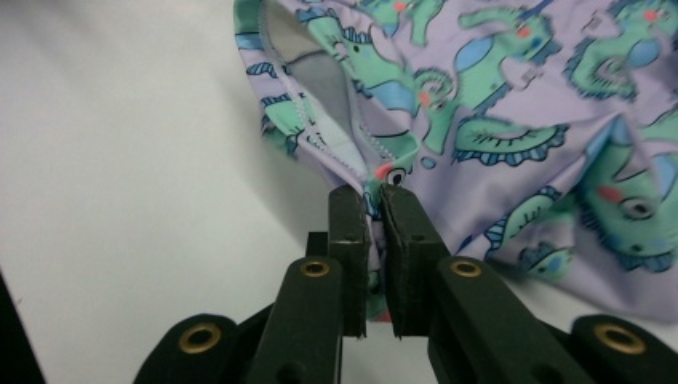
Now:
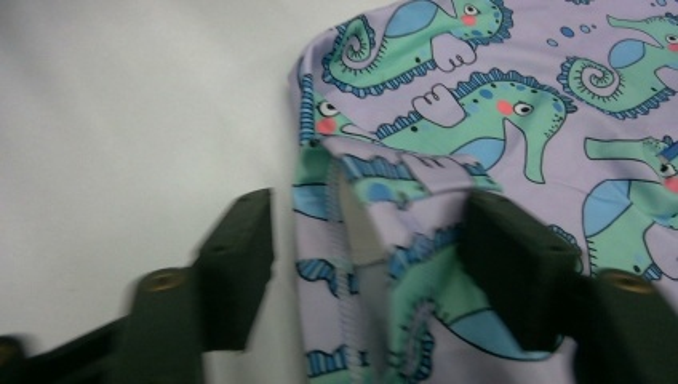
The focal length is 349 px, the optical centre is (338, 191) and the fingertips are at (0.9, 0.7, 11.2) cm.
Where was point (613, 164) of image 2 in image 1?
[480, 28]
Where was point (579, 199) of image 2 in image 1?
[453, 52]
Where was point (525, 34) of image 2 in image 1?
out of view
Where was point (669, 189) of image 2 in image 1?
[520, 36]
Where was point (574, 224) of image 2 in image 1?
[449, 67]
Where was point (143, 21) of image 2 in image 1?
out of view
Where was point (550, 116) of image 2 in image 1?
[431, 6]
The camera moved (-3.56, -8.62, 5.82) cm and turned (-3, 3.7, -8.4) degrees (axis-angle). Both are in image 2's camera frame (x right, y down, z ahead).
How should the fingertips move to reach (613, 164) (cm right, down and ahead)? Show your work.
In image 1: (480, 28)
Lens distortion: small
With the camera's turn undone = (480, 28) rotated by (3, -3.7, 8.4) degrees = (481, 31)
Parallax in y = 31 − 164 = -133 px
Pixels from centre = 31 − 191 = -160 px
Depth = (focal length × move down − pixels from centre × move ahead) ÷ parallax = (349 × (-8.62) − (-160) × 5.82) ÷ (-133) = (-3008.38 − (-931.2)) ÷ (-133) = -2077.18 ÷ (-133) = 15.6 cm
Right of the camera = (x − centre x) × depth ÷ focal length = (613 − 338) × 15.6 ÷ 349 = 12.3 cm
Down from the camera = (y − centre y) × depth ÷ focal length = (164 − 191) × 15.6 ÷ 349 = -1.2 cm
From the fingertips = (right, down, depth) − fingertips = (12.3, -1.2, 15.6) − (0.9, 0.7, 11.2) = (11.4, -1.9, 4.4) cm
If I closed now, would that point be between the fingertips? no
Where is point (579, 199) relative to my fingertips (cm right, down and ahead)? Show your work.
In image 1: (453, 52)
Lens distortion: small
With the camera's turn undone = (453, 52) rotated by (3, -3.7, 8.4) degrees = (451, 50)
Parallax in y = 50 − 199 = -149 px
Pixels from centre = 50 − 191 = -141 px
Depth = (focal length × move down − pixels from centre × move ahead) ÷ parallax = (349 × (-8.62) − (-141) × 5.82) ÷ (-149) = (-3008.38 − (-820.62)) ÷ (-149) = -2187.76 ÷ (-149) = 14.7 cm
Right of the camera ≈ 10.3 cm
Down from the camera ≈ 0.3 cm
From the fingertips = (right, down, depth) − fingertips = (10.3, 0.3, 14.7) − (0.9, 0.7, 11.2) = (9.4, -0.4, 3.5) cm
If I closed now, would that point be between the fingertips? no
